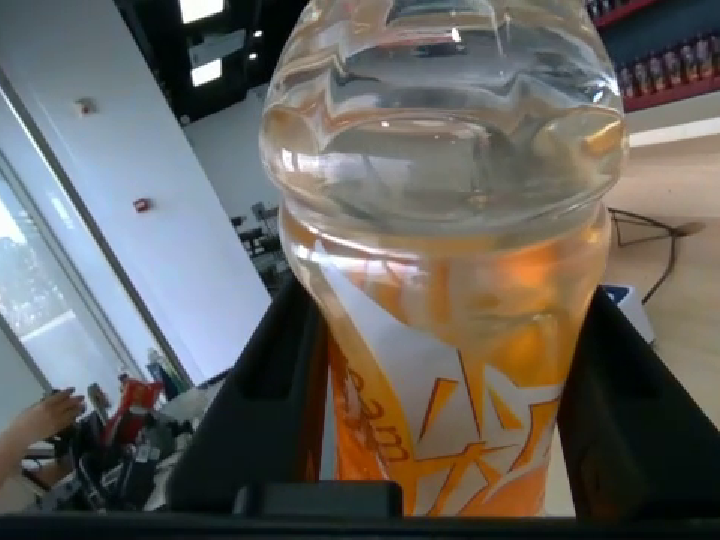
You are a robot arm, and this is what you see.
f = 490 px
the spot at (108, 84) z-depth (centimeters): 306
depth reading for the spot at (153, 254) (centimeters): 319
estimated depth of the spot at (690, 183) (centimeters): 72
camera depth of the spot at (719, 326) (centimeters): 48
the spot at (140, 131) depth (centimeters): 313
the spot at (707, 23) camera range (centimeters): 191
